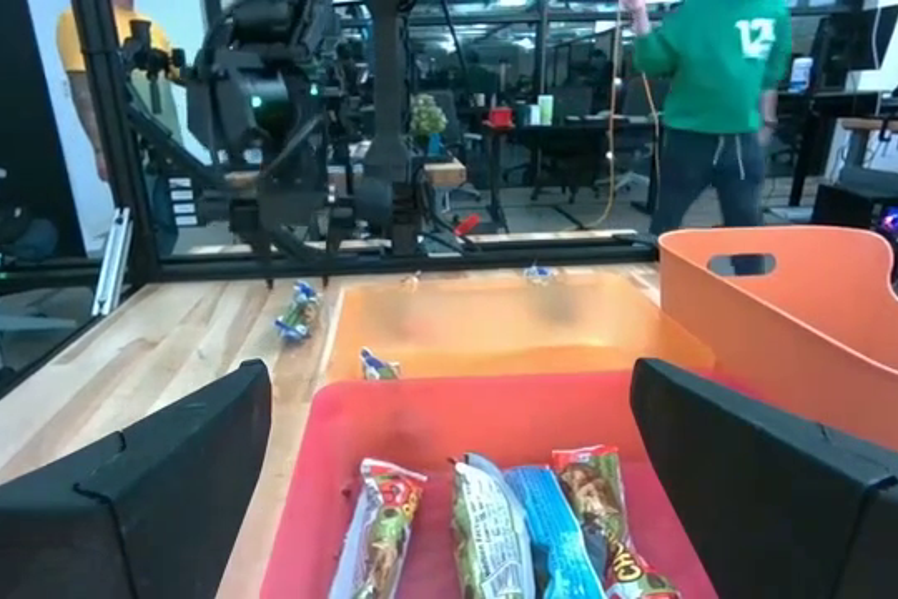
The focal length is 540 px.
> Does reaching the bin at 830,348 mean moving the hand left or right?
right
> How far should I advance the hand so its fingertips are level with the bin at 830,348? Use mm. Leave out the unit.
130
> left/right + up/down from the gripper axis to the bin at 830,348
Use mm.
right 180 / down 53
